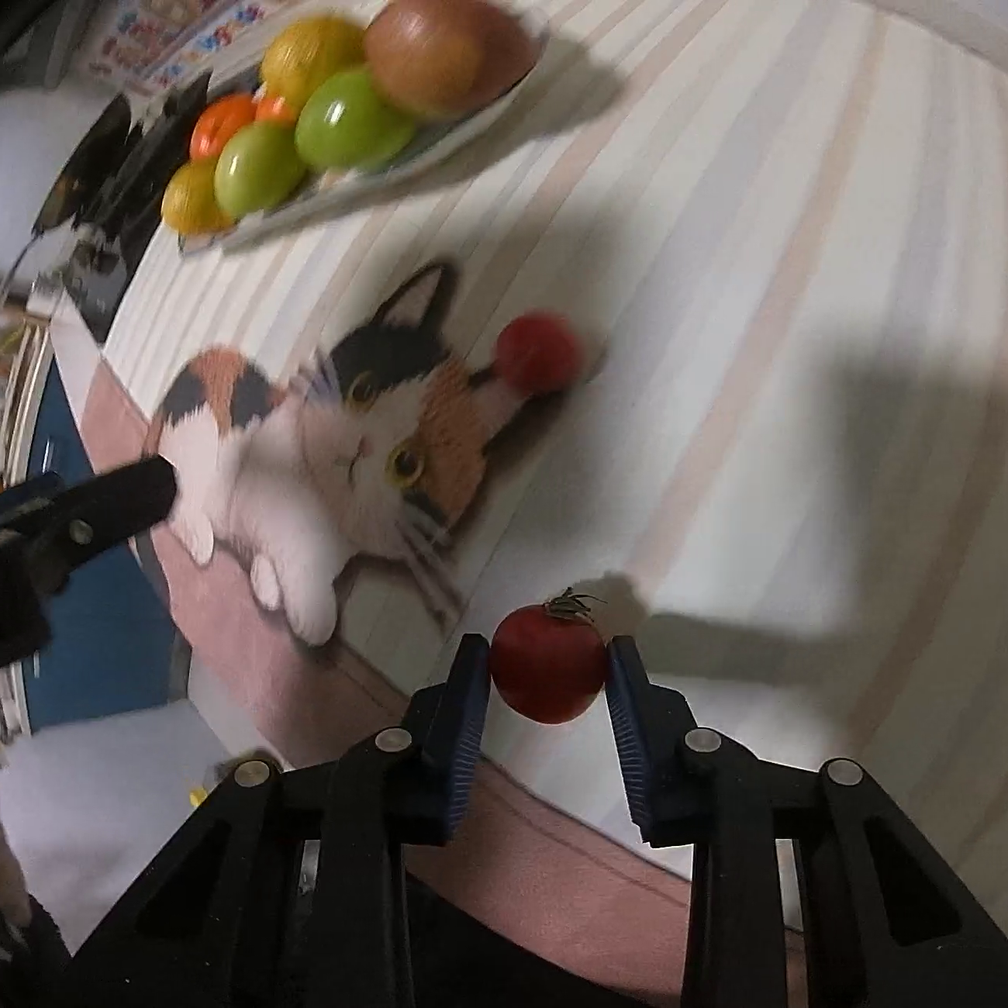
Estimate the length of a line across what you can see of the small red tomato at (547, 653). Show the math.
Real size ≈ 3.3 cm
Edges: (538, 604), (561, 724)
Size in pixels = √((561 - 538)² + (724 - 604)²) = 122 px
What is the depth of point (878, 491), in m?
0.12
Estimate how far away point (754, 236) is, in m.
0.13
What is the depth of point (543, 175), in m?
0.15
